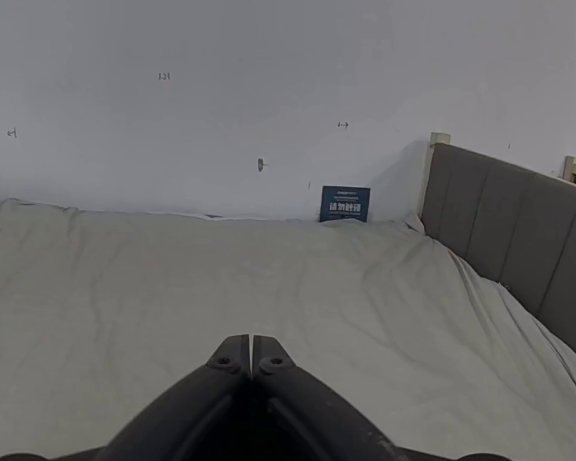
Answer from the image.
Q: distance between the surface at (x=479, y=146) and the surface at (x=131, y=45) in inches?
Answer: around 53.0 in
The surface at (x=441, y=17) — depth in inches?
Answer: around 39.1 in
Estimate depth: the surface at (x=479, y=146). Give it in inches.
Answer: around 46.8 in
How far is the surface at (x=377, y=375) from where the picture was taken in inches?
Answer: around 19.5 in
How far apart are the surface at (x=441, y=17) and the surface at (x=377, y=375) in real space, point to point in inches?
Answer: around 46.7 in
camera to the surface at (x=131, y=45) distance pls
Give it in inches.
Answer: around 36.6 in
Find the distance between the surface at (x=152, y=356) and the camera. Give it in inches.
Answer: around 19.1 in
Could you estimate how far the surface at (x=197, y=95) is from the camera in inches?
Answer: around 40.2 in
